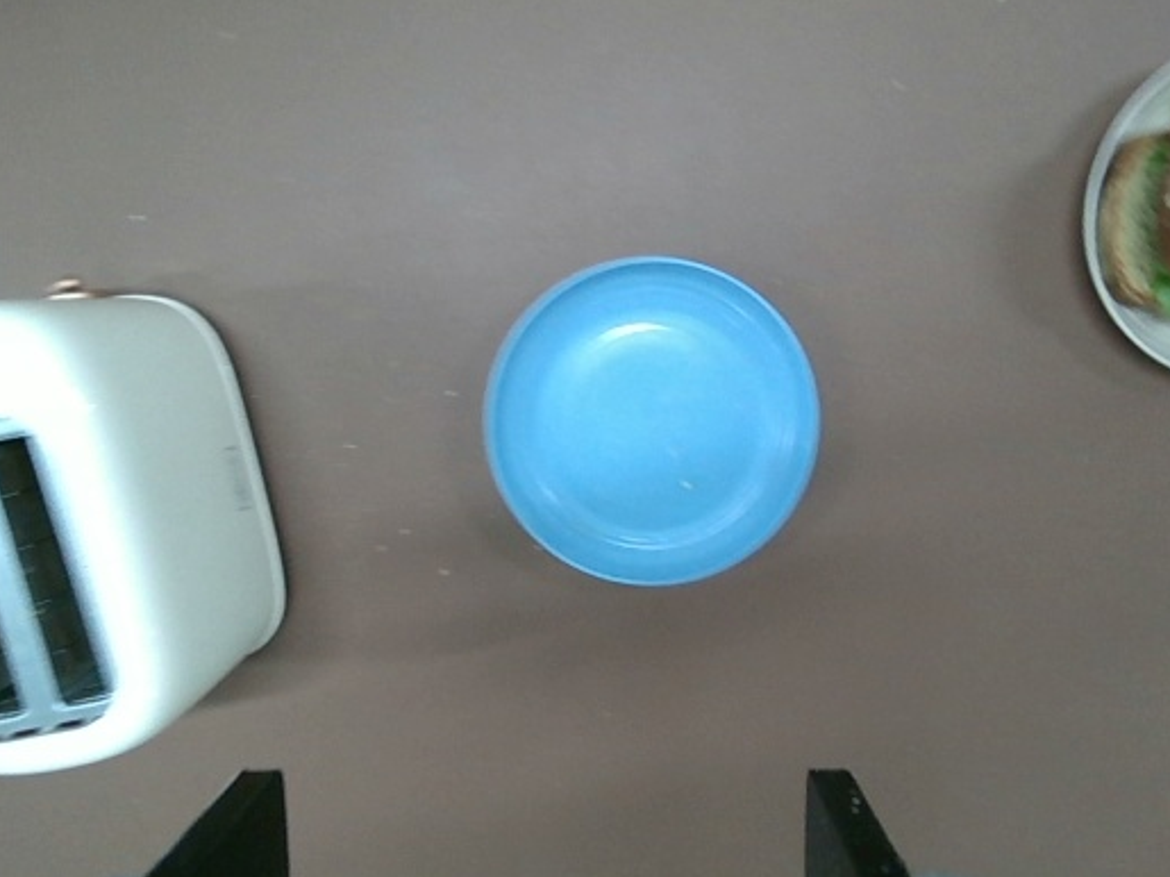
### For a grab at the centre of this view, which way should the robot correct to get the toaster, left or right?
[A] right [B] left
B

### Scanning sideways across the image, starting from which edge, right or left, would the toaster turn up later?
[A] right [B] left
A

